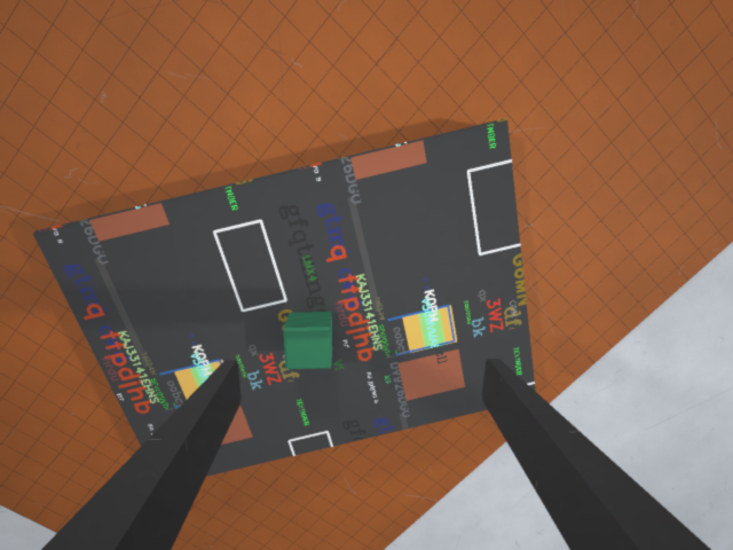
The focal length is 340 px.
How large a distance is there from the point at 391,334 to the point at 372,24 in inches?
5.94

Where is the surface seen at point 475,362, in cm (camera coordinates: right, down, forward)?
(5.9, 4.8, 18.5)

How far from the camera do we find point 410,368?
0.183 metres

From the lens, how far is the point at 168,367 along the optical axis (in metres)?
0.175

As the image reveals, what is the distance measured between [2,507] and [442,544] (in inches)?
11.99

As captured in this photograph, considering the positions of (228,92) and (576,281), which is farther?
(576,281)

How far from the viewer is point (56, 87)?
16.1cm

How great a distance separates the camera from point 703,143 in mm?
187

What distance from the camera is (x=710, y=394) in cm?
23.6

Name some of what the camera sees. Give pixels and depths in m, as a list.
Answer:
- block (308, 340): 0.153 m
- book (310, 246): 0.163 m

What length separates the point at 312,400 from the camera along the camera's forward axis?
0.185m

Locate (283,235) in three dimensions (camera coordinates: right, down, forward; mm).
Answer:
(-39, -19, 160)

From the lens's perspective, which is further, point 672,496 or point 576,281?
point 672,496

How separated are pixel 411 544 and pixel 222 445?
0.171m

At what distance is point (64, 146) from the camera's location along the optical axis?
0.551ft

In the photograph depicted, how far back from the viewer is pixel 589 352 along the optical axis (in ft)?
0.714

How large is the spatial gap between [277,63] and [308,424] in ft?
0.612

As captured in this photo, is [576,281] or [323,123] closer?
[323,123]
